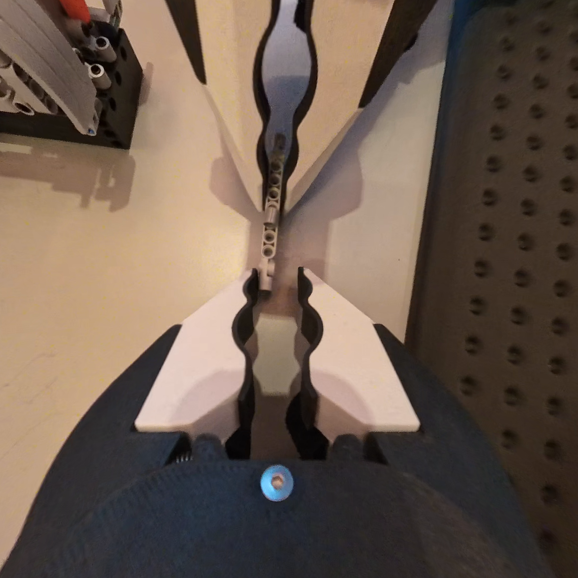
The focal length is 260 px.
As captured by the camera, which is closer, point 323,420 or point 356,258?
point 323,420

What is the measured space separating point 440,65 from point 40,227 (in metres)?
0.284

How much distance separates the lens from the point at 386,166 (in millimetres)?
181

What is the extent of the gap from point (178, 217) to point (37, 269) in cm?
8.3

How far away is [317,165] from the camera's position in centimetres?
12.8

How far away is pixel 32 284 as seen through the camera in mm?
144

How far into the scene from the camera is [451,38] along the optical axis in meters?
0.200

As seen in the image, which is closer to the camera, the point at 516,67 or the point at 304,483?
the point at 304,483

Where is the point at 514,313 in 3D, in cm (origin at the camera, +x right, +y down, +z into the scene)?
(12.3, 1.4, 15.0)

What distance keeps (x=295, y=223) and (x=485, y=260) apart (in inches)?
4.33

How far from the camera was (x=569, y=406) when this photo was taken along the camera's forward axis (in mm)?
143

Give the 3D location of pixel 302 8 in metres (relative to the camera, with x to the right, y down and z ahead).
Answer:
(0.005, -0.119, 0.118)

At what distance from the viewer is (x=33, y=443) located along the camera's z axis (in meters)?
0.130

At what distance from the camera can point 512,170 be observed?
6.53 inches

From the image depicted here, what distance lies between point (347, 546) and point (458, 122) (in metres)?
0.220

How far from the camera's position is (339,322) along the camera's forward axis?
0.095 metres

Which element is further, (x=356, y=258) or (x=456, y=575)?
(x=356, y=258)

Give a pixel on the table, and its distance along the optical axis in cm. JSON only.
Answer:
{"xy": [100, 257], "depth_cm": 15.1}
